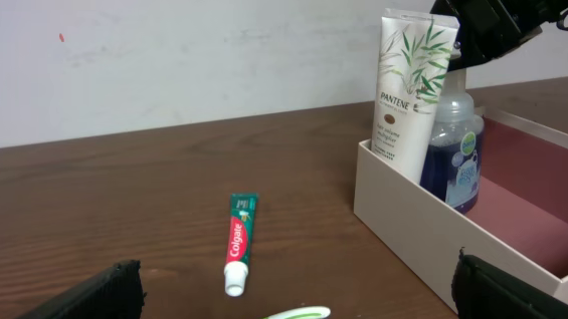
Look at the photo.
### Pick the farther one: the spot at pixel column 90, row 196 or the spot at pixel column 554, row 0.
spot at pixel column 90, row 196

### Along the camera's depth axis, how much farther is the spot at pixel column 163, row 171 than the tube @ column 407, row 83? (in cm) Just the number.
20.7

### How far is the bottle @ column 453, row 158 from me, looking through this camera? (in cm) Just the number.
30.1

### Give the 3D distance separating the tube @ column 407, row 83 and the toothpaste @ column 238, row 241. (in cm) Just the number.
20.8

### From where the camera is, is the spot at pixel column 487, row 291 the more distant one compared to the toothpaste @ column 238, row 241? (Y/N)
N

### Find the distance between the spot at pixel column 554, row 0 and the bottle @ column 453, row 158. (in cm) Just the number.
14.0

